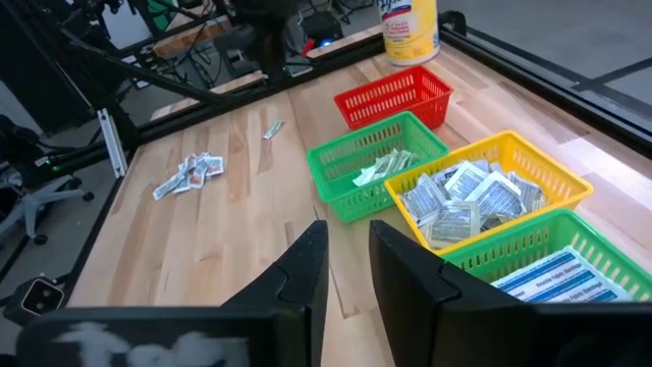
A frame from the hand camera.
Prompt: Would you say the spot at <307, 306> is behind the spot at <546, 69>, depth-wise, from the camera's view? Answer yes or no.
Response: no

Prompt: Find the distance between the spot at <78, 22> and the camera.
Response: ~59.6 in

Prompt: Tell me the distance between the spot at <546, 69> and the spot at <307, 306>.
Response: ~97.9 in

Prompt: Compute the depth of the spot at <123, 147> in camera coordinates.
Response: ~29.4 in

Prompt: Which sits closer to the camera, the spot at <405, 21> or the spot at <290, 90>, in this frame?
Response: the spot at <405, 21>

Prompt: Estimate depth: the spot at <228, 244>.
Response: ~17.4 in

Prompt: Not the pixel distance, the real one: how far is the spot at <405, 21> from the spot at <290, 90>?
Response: ~11.2 in

